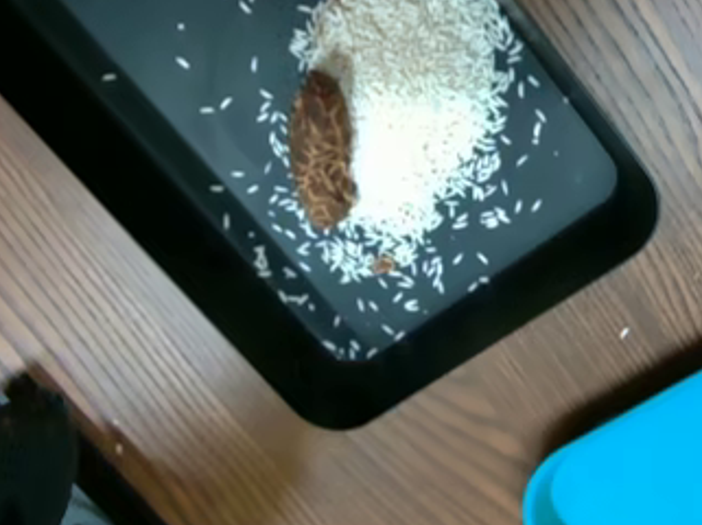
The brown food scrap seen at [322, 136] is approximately 2.5 cm in width.
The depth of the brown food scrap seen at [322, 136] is 29.2 cm.
